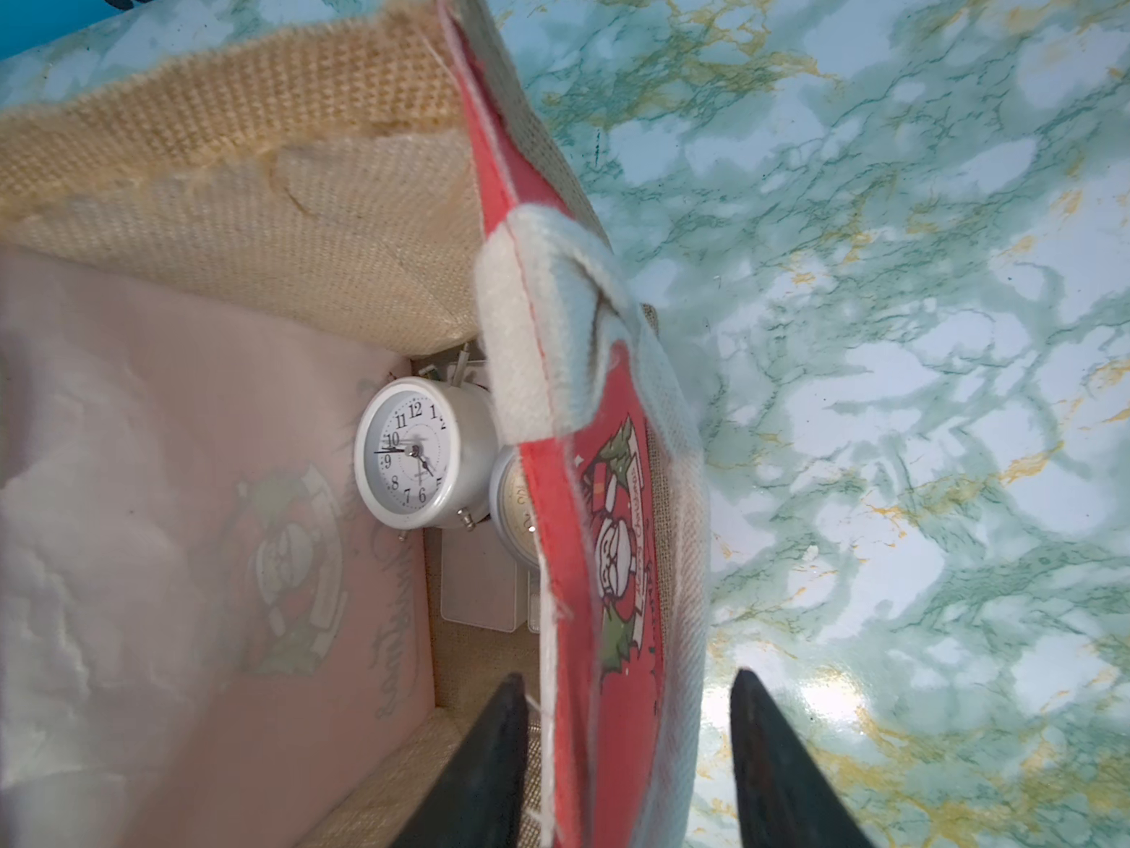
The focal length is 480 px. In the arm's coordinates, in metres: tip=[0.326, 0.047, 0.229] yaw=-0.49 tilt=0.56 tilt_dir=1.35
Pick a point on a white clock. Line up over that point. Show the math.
White clock: pixel (425, 435)
Where the gripper would land: (613, 702)
Error right in the image: about -0.135 m
Error up in the image: about 0.057 m
Image right, in the arm's axes = (cos(yaw), sin(yaw)) = (cos(-0.49), sin(-0.49)) = (0.882, -0.471)
Image up, in the arm's axes = (-sin(yaw), cos(yaw)) = (0.471, 0.882)
Move = error right * image right + error up * image up = -0.135 * (0.882, -0.471) + 0.057 * (0.471, 0.882) = (-0.092, 0.114) m
Goal = tip + move = (0.326, 0.047) + (-0.092, 0.114) = (0.234, 0.161) m
Distance to move = sqrt((-0.092)^2 + 0.114^2) = 0.146 m
Already lined up (within 0.02 m)? 0.146 >= 0.02, so no
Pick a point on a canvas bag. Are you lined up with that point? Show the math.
Canvas bag: pixel (276, 176)
Where the gripper would land: (613, 702)
Error right in the image: about -0.083 m
Error up in the image: about 0.107 m
Image right, in the arm's axes = (cos(yaw), sin(yaw)) = (cos(-0.49), sin(-0.49)) = (0.882, -0.471)
Image up, in the arm's axes = (-sin(yaw), cos(yaw)) = (0.471, 0.882)
Move = error right * image right + error up * image up = -0.083 * (0.882, -0.471) + 0.107 * (0.471, 0.882) = (-0.023, 0.133) m
Goal = tip + move = (0.326, 0.047) + (-0.023, 0.133) = (0.303, 0.180) m
Distance to move = sqrt((-0.023)^2 + 0.133^2) = 0.135 m
Lined up (within 0.02 m)? 0.135 >= 0.02, so no
